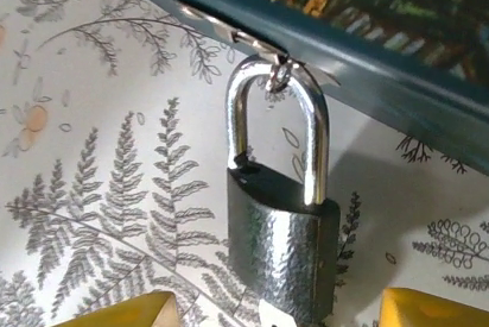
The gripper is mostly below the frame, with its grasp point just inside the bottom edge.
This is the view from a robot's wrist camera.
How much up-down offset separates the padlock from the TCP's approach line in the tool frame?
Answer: 1.5 cm up.
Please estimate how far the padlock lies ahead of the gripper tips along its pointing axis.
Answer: 1.1 cm.
